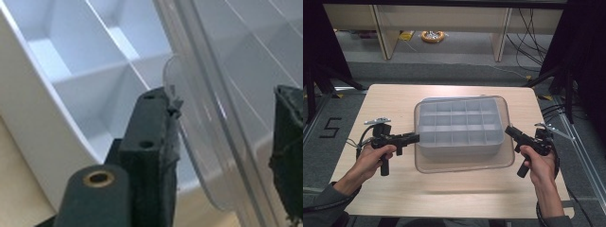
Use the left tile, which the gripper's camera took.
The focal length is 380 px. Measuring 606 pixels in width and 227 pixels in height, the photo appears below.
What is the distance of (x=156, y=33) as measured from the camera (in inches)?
11.15

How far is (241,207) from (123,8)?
228 millimetres

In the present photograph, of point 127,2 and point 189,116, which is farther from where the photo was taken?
point 127,2

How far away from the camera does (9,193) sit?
20.5 centimetres

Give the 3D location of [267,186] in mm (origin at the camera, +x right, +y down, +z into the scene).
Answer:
(30, 19, 94)

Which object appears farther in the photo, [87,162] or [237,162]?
[87,162]

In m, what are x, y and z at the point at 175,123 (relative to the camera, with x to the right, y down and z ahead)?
(0.006, 0.003, 0.095)

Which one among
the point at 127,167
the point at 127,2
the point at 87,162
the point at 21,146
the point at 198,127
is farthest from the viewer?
the point at 127,2

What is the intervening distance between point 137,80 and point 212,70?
0.122 meters

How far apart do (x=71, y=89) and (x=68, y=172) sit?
4.8 centimetres

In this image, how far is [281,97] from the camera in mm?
94

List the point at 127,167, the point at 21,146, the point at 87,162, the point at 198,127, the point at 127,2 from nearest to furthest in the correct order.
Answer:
the point at 127,167 → the point at 198,127 → the point at 87,162 → the point at 21,146 → the point at 127,2

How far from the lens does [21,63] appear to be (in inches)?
6.77

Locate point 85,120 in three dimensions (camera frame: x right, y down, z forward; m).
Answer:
(-0.040, 0.004, 0.241)

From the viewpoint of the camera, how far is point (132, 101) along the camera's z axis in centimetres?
22.2

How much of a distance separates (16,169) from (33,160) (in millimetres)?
17

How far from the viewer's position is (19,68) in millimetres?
176

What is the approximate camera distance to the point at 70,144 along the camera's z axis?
0.525ft

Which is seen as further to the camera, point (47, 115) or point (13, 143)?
point (13, 143)

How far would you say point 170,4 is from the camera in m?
0.094

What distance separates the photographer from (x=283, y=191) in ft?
0.293

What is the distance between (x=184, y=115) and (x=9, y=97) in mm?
132

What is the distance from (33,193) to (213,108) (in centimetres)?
14.9
